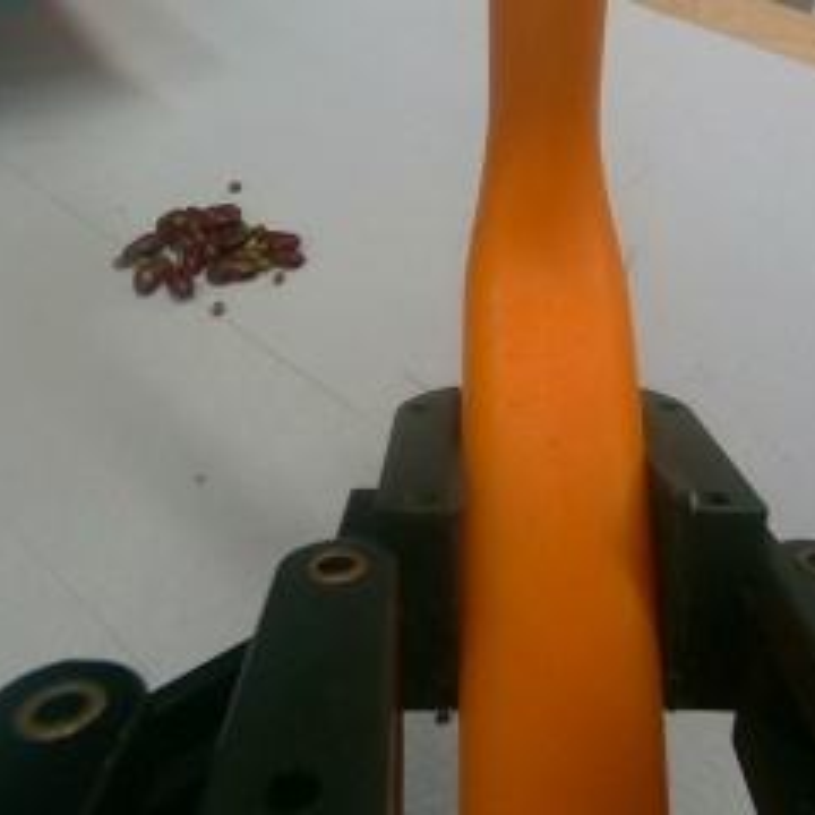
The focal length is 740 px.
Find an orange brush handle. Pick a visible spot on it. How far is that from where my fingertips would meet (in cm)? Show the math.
Where the fingertips would meet: at (529, 450), depth ≈ 11.2 cm
Orange brush handle: at (558, 602), depth ≈ 7.9 cm
Ahead = object depth − fingertip depth = 7.9 − 11.2 = -3.3 cm
Right of the fingertips ≈ 0.1 cm
Down from the fingertips ≈ 1.4 cm
Straight-line distance = √(ahead² + right² + down²) = √((-3.3)² + 0.1² + 1.4²) = 3.6 cm
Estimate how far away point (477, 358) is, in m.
0.10
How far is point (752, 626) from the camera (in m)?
0.07
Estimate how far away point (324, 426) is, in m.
0.23
